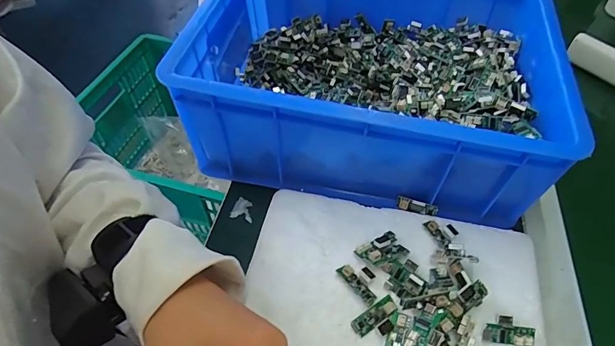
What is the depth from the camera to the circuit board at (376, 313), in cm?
30.2
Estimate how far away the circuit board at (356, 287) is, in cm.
31.7
